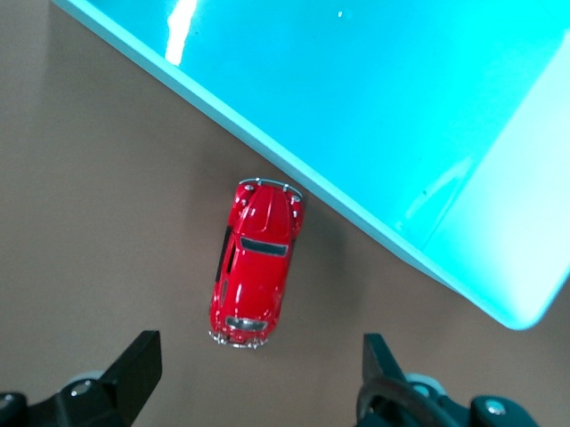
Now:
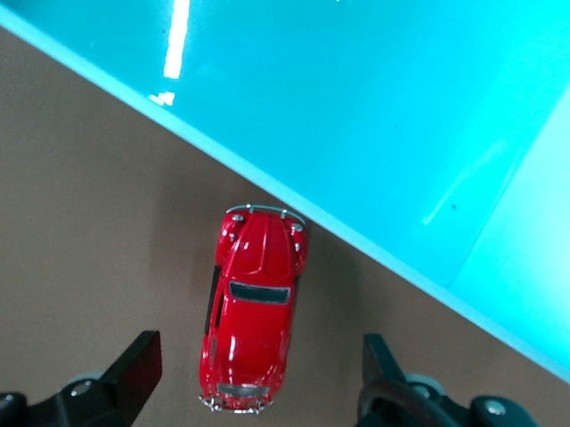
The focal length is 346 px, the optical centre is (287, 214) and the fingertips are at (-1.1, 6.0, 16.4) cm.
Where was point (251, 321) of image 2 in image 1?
[256, 268]
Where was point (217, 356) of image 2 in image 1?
[227, 296]
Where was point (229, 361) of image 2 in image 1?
[235, 303]
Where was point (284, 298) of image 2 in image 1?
[283, 252]
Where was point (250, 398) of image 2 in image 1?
[250, 333]
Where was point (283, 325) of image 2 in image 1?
[281, 274]
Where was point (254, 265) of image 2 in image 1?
[260, 225]
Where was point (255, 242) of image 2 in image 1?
[261, 207]
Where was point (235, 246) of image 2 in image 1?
[246, 210]
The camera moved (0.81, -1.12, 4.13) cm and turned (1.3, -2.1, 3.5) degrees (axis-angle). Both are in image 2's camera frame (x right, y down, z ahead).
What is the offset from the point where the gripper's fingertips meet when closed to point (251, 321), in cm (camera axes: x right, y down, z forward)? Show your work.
Match in image 1: (256, 268)
Lens distortion: small
Corrected for the turn = (256, 268) rotated by (-1.3, 2.1, -3.5) degrees = (272, 277)
Shift in y = 277 - 321 = -44 px
Pixels from centre = 277 - 214 = 63 px
Depth = (focal length * move down - pixels from centre * move ahead) / shift = (346 * (-1.12) - 63 * 4.13) / (-44) = (-387.52 - 260.19) / (-44) = -647.71 / (-44) = 14.7 cm
Right of the camera = (x - centre x) * depth / focal length = (251 - 287) * 14.7 / 346 = -1.5 cm
Down from the camera = (y - centre y) * depth / focal length = (321 - 214) * 14.7 / 346 = 4.5 cm
From the fingertips = (right, down, depth) - fingertips = (-1.5, 4.5, 14.7) - (-1.1, 6.0, 16.4) = (-0.4, -1.5, -1.7) cm
Is that point where the fingertips would close? maybe
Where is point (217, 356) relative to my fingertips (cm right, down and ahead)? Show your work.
Match in image 1: (227, 296)
Lens distortion: small
Corrected for the turn = (227, 296) rotated by (-1.3, 2.1, -3.5) degrees = (245, 307)
Shift in y = 307 - 356 = -49 px
Pixels from centre = 307 - 214 = 93 px
Depth = (focal length * move down - pixels from centre * move ahead) / shift = (346 * (-1.12) - 93 * 4.13) / (-49) = (-387.52 - 384.09) / (-49) = -771.61 / (-49) = 15.7 cm
Right of the camera = (x - centre x) * depth / focal length = (217 - 287) * 15.7 / 346 = -3.2 cm
Down from the camera = (y - centre y) * depth / focal length = (356 - 214) * 15.7 / 346 = 6.4 cm
From the fingertips = (right, down, depth) - fingertips = (-3.2, 6.4, 15.7) - (-1.1, 6.0, 16.4) = (-2.1, 0.4, -0.7) cm
Is that point where the fingertips would close? maybe
